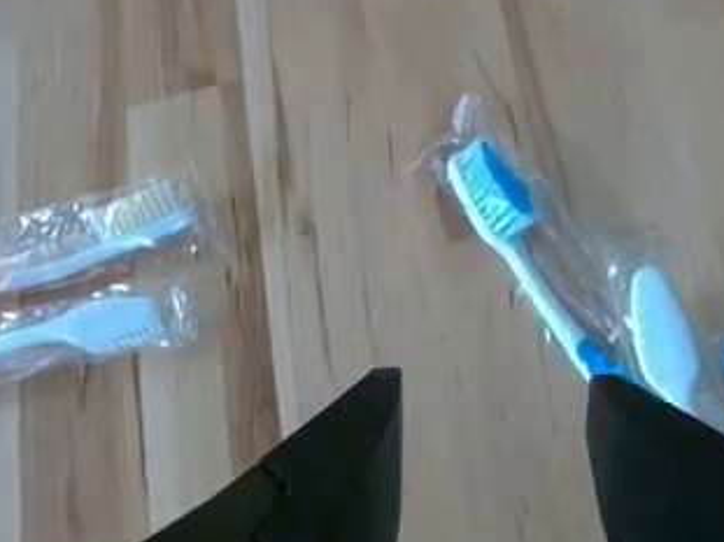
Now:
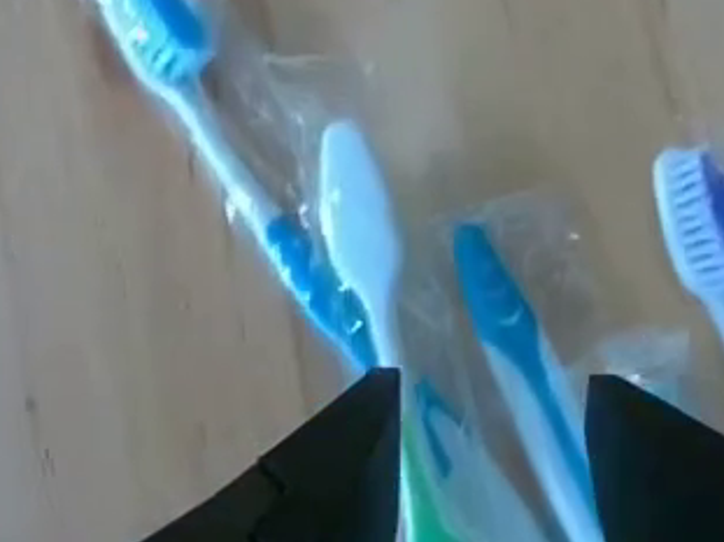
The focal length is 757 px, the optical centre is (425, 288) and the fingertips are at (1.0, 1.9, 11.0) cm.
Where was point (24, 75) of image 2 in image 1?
[390, 235]
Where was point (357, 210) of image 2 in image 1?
[661, 335]
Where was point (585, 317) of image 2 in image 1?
out of view
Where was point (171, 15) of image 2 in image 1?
[512, 191]
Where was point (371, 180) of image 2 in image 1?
[667, 311]
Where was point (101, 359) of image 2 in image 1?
[446, 446]
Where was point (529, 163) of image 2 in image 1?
out of view
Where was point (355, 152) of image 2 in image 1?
[653, 290]
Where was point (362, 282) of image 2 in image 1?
[662, 389]
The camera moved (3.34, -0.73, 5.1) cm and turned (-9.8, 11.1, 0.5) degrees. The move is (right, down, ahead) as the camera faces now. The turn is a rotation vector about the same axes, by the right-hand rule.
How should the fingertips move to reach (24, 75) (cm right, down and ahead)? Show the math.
Match in image 1: (390, 235)
Lens distortion: small
Corrected for the turn = (390, 235) rotated by (9.8, -11.1, -0.5) degrees = (235, 99)
Disparity in x = 235 - 24 = 211 px
Pixels from centre = 235 - 425 = -190 px
Depth = (focal length * move right - pixels from centre * move ahead) / disparity = (757 * 3.34 - (-190) * 5.1) / 211 = (2528.38 - (-969)) / 211 = 3497.38 / 211 = 16.6 cm
Right of the camera = (x - centre x) * depth / focal length = (24 - 425) * 16.6 / 757 = -8.8 cm
Down from the camera = (y - centre y) * depth / focal length = (75 - 288) * 16.6 / 757 = -4.7 cm
From the fingertips = (right, down, depth) - fingertips = (-8.8, -4.7, 16.6) - (1.0, 1.9, 11.0) = (-9.8, -6.6, 5.6) cm
Between the fingers? no
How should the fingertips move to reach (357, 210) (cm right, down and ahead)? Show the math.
Match in image 1: (661, 335)
Lens distortion: small
Corrected for the turn = (661, 335) rotated by (9.8, -11.1, -0.5) degrees = (508, 204)
Disparity in x = 508 - 357 = 151 px
Pixels from centre = 508 - 425 = 83 px
Depth = (focal length * move right - pixels from centre * move ahead) / disparity = (757 * 3.34 - 83 * 5.1) / 151 = (2528.38 - 423.3) / 151 = 2105.08 / 151 = 13.9 cm
Right of the camera = (x - centre x) * depth / focal length = (357 - 425) * 13.9 / 757 = -1.2 cm
Down from the camera = (y - centre y) * depth / focal length = (210 - 288) * 13.9 / 757 = -1.4 cm
From the fingertips = (right, down, depth) - fingertips = (-1.2, -1.4, 13.9) - (1.0, 1.9, 11.0) = (-2.2, -3.3, 2.9) cm
Between the fingers? no
